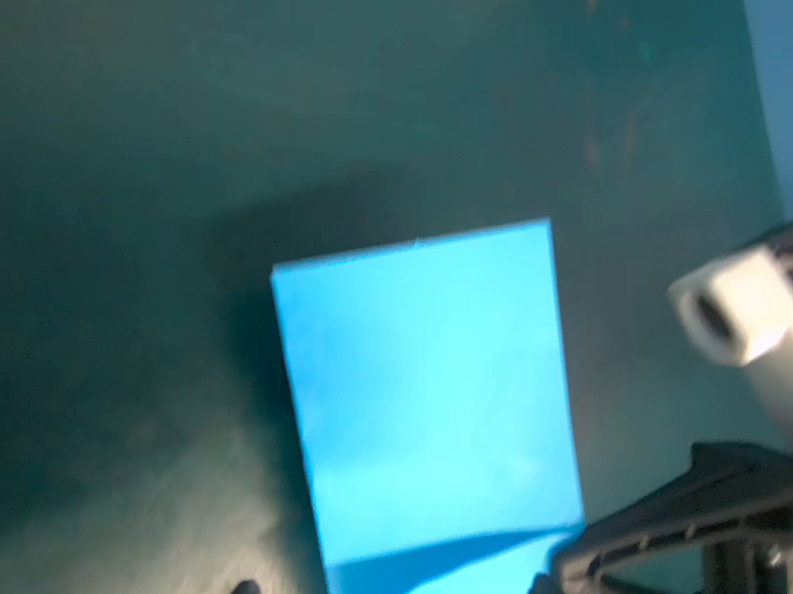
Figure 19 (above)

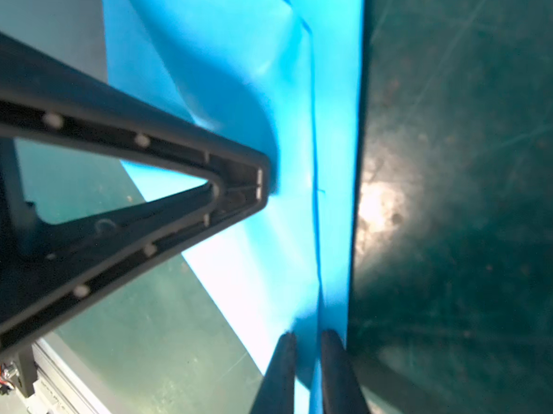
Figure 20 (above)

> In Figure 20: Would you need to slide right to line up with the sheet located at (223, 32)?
no
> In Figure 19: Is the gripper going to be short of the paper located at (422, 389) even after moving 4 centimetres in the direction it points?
yes
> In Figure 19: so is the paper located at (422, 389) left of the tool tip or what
no
